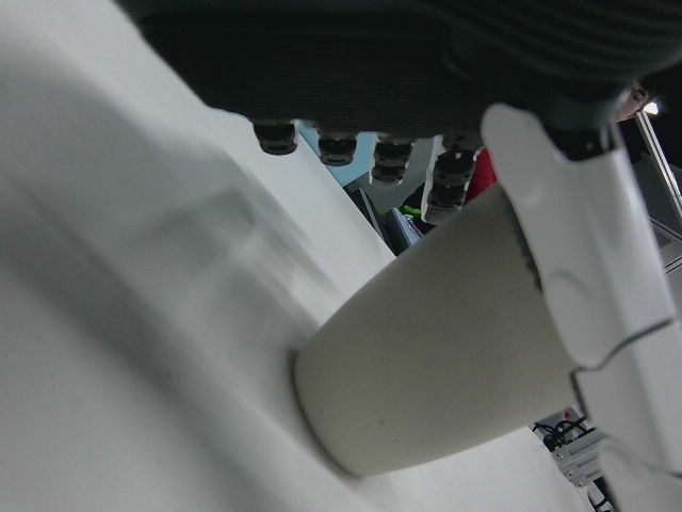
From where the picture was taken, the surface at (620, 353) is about 74 millimetres away.
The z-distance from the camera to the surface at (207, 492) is 115 millimetres.
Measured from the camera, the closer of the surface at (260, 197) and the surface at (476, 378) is the surface at (476, 378).
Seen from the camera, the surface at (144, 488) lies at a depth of 101 millimetres.
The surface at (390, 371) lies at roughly 147 millimetres from the camera.
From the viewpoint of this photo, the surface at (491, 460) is 391 millimetres away.
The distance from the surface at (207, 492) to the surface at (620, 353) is 93 millimetres.
